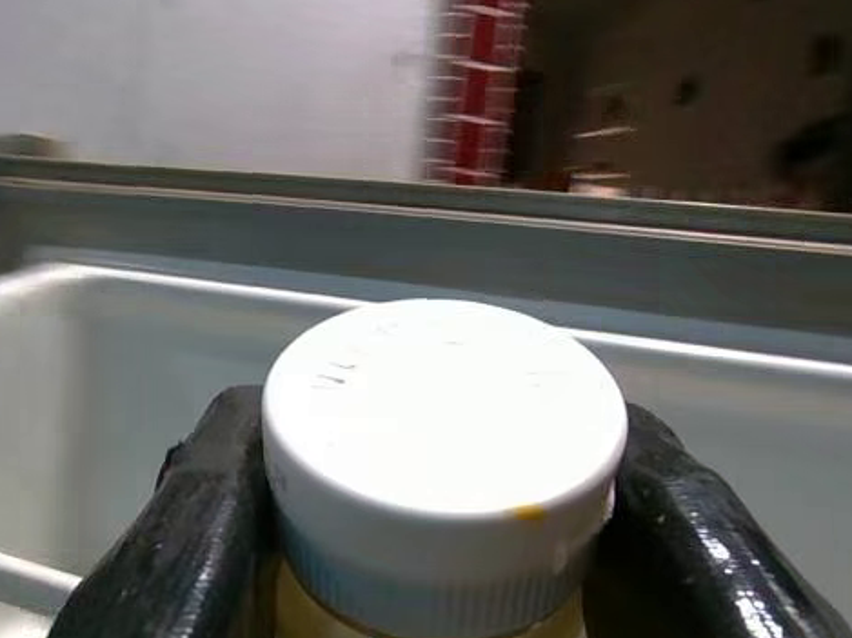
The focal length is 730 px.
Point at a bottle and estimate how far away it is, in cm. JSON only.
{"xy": [431, 566], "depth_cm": 6.3}
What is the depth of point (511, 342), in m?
0.082
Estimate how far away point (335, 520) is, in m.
0.065
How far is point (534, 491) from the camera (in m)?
0.063
